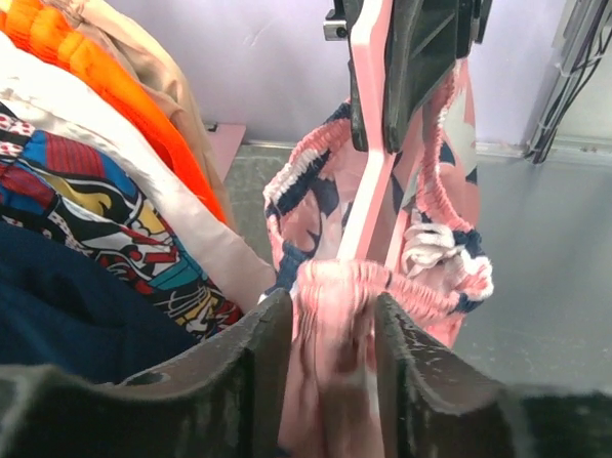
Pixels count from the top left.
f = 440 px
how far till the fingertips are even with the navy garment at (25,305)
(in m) Approx. 0.062 meters.
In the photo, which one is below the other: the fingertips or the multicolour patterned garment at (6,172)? The fingertips.
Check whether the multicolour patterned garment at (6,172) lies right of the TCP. No.
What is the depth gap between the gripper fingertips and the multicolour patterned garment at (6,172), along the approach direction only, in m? Approx. 0.133 meters.
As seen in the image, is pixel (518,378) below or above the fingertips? Below.
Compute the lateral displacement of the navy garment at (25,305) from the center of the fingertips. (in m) Left by 0.200 meters.
